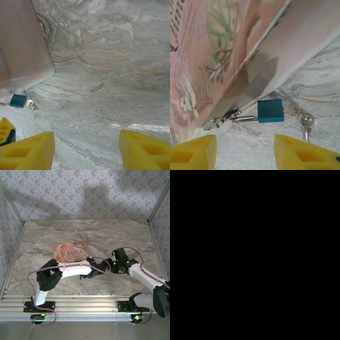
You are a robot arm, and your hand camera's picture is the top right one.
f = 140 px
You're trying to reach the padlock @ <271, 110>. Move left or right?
right
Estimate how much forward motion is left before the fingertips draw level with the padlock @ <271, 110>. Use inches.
1.9
